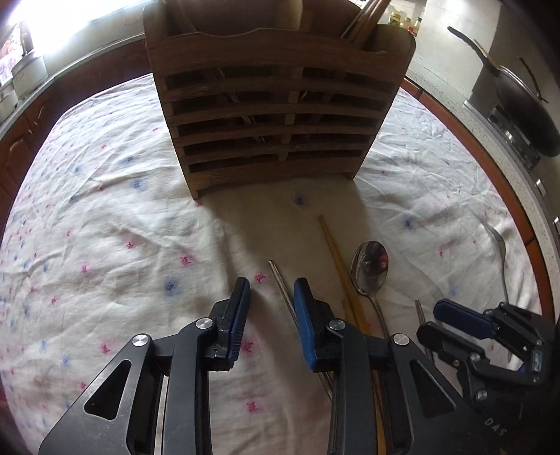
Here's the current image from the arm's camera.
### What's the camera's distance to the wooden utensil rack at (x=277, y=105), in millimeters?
107

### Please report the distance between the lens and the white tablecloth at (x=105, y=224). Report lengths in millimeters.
138

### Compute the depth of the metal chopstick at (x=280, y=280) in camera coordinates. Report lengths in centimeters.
13.0

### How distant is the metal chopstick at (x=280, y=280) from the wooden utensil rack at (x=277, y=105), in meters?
0.103

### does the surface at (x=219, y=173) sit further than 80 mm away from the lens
Yes.

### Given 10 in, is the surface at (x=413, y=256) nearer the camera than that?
Yes.

